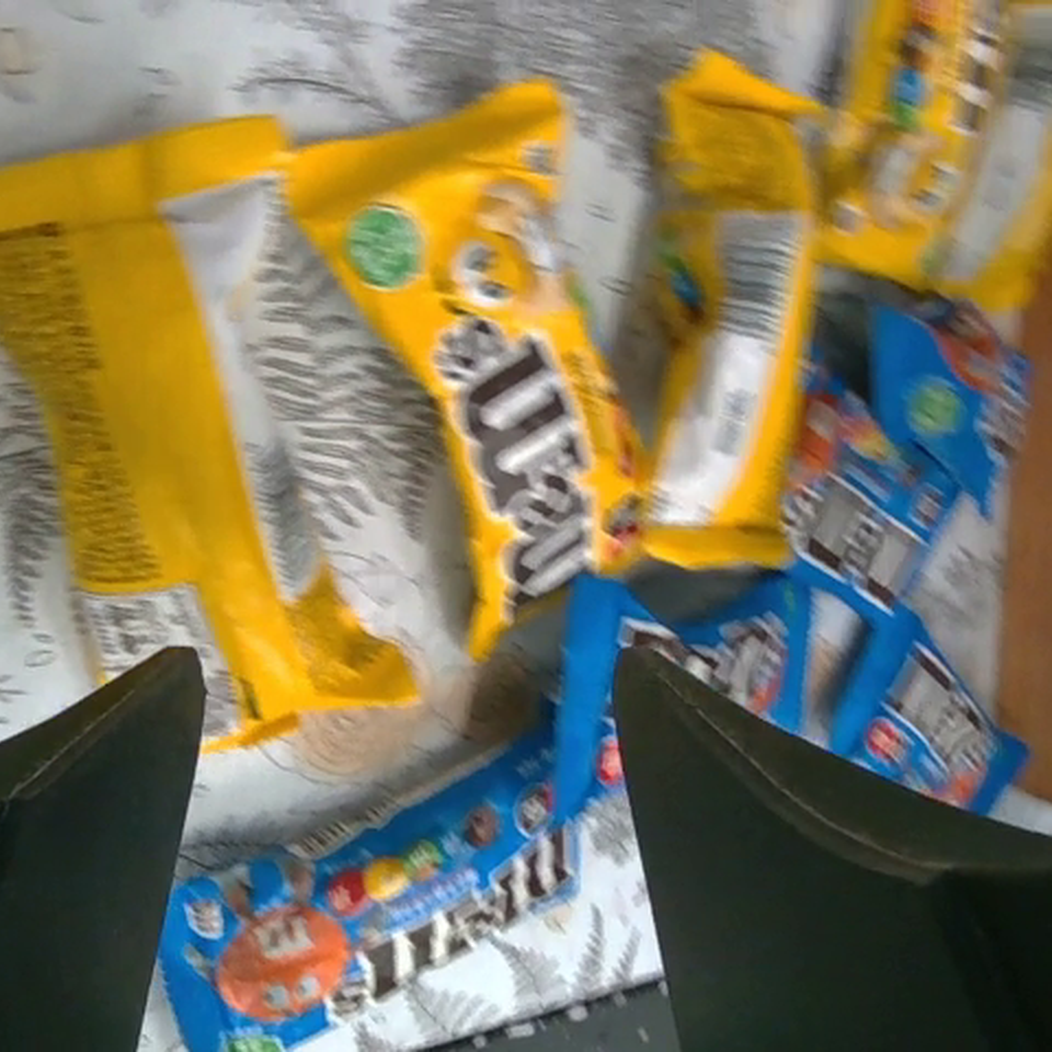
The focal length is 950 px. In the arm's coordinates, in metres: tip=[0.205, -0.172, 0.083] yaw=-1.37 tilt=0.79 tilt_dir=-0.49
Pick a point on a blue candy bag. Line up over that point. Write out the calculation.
Blue candy bag: at (307, 930)
Spot straight below the gripper: (293, 578)
Error right in the picture ≈ 0.004 m
Error up in the picture ≈ -0.090 m
Picture right, in the arm's axes = (cos(yaw), sin(yaw)) = (cos(-1.37), sin(-1.37)) = (0.199, -0.980)
Picture up, in the arm's axes = (-sin(yaw), cos(yaw)) = (0.980, 0.199)
Move = error right * picture right + error up * picture up = 0.004 * (0.199, -0.980) + (-0.090) * (0.980, 0.199) = (-0.087, -0.022) m
Goal = tip + move = (0.205, -0.172) + (-0.087, -0.022) = (0.118, -0.194) m
Distance to move = sqrt((-0.087)^2 + (-0.022)^2) = 0.090 m
Lined up already (within 0.02 m)? 0.090 >= 0.02, so no
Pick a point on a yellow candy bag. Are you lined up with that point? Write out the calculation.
Yellow candy bag: at (424, 198)
Spot straight below the gripper: (293, 578)
Error right in the picture ≈ 0.036 m
Error up in the picture ≈ 0.071 m
Picture right, in the arm's axes = (cos(yaw), sin(yaw)) = (cos(-1.37), sin(-1.37)) = (0.199, -0.980)
Picture up, in the arm's axes = (-sin(yaw), cos(yaw)) = (0.980, 0.199)
Move = error right * picture right + error up * picture up = 0.036 * (0.199, -0.980) + 0.071 * (0.980, 0.199) = (0.077, -0.021) m
Goal = tip + move = (0.205, -0.172) + (0.077, -0.021) = (0.282, -0.193) m
Distance to move = sqrt(0.077^2 + (-0.021)^2) = 0.080 m
Lined up (within 0.02 m)? 0.080 >= 0.02, so no
